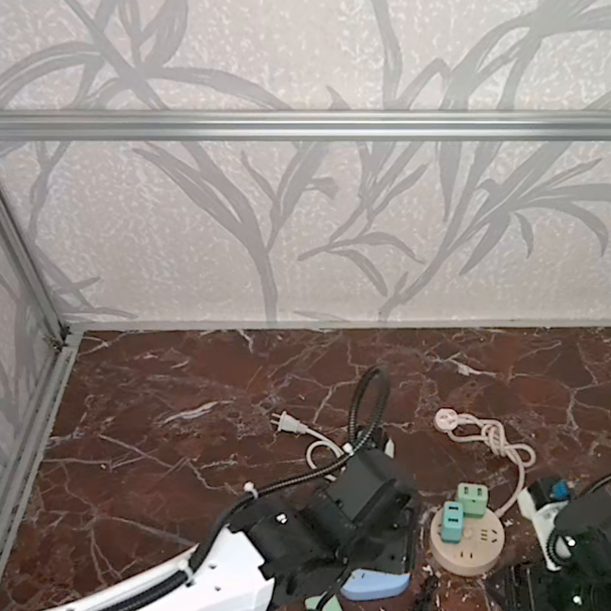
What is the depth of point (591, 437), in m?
1.09
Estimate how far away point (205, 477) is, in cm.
104.5
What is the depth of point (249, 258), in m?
1.18
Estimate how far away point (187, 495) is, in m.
1.02
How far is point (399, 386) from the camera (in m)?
1.16
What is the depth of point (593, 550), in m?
0.59
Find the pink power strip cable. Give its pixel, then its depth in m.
(462, 429), 1.096 m
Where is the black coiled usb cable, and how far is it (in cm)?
(428, 600), 90.7 cm
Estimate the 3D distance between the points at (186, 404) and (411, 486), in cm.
61.9
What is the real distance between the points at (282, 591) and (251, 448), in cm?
54.7
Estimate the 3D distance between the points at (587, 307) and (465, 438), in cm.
38.6
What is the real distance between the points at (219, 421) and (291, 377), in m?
0.14
